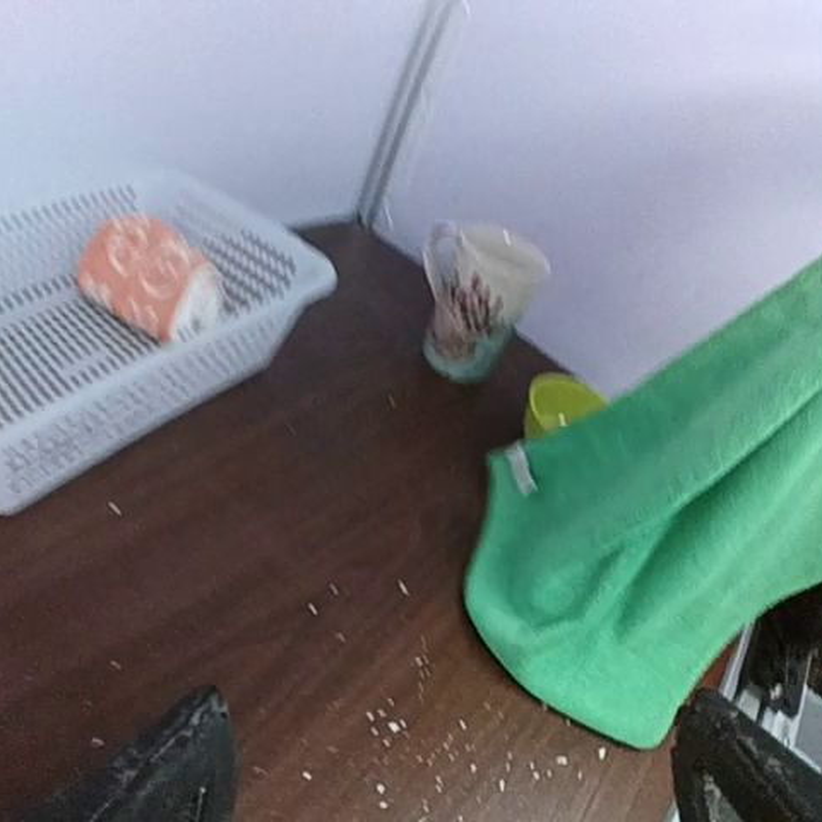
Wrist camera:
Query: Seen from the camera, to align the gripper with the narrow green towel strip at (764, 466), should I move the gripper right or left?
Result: right
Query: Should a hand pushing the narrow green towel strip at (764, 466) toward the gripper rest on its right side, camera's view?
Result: yes
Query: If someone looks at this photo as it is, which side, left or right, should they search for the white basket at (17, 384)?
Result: left
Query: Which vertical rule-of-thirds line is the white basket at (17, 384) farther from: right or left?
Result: right
